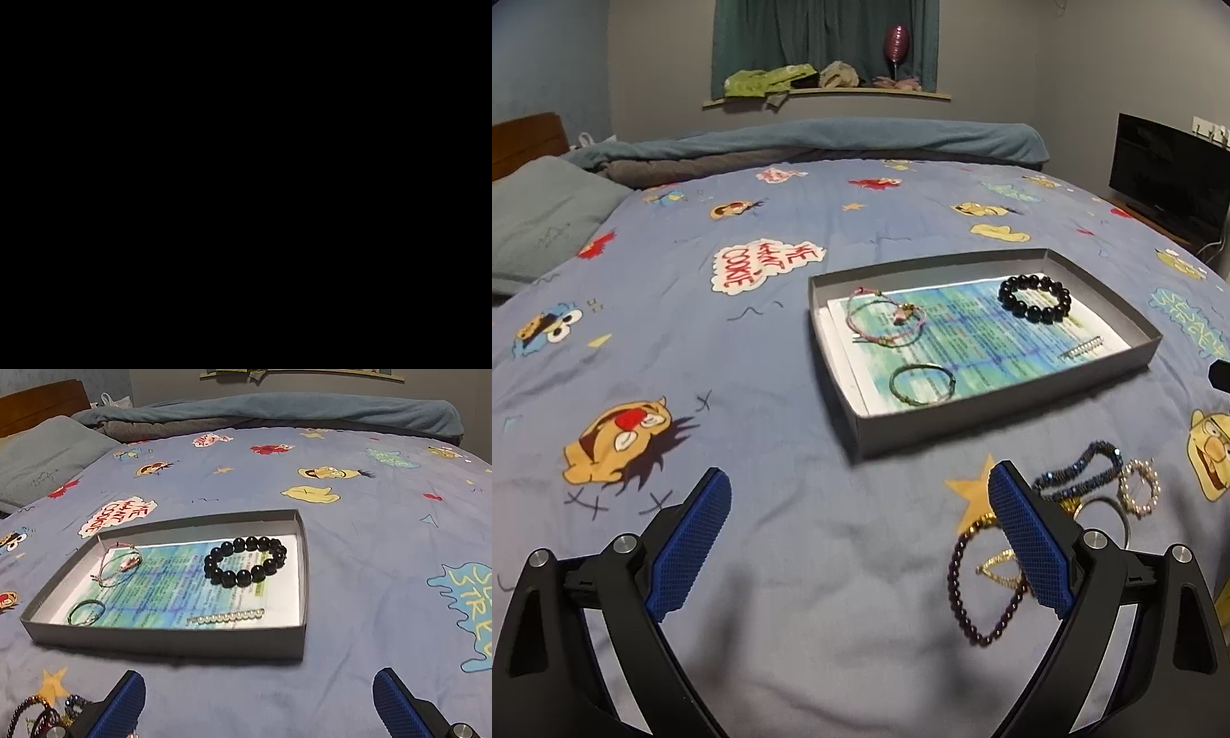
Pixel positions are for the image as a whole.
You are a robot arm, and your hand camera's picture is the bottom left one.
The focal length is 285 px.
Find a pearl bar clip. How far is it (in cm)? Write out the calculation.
Pixel: (227, 617)
Edge pixels: (187, 622), (264, 612)
Span in the image = √((264 - 187)² + (622 - 612)²) = 78 px
Physical span ≈ 6.9 cm
Distance from the camera = focal length · physical span / span in the image = 285 · 6.9 / 78 = 25.2 cm
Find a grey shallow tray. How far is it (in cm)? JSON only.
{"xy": [168, 641], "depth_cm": 20.5}
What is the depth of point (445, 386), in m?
1.43
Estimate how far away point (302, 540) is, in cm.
28.8
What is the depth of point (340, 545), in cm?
31.8
